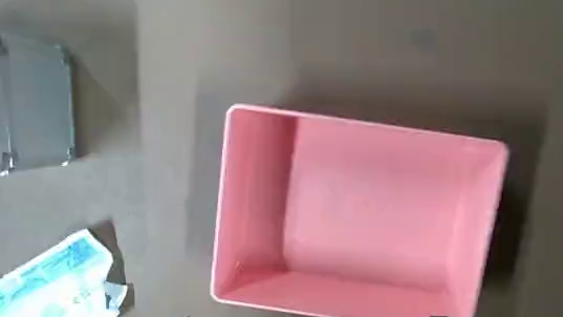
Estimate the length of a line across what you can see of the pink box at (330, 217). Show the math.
Actual size ~ 32.3 cm
Endpoints: (218, 201), (488, 240)
Size in the image = sqrt((488 - 218)**2 + (240 - 201)**2) = 273 px
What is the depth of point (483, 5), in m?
0.527
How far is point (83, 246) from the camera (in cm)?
59.6
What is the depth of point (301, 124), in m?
0.558
